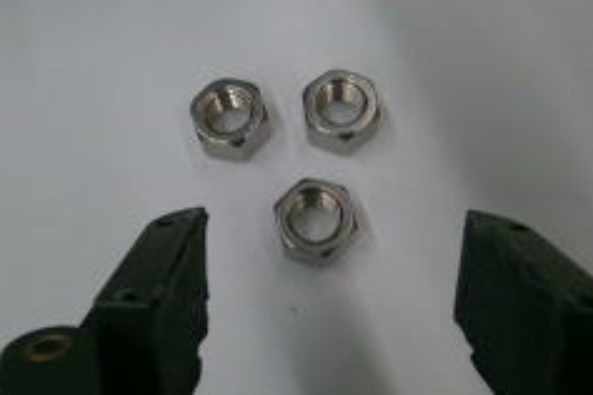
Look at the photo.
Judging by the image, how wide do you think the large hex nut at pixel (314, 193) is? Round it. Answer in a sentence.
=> I'd say 2 centimeters.
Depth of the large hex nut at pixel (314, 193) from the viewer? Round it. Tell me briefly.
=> Roughly 16 centimeters.
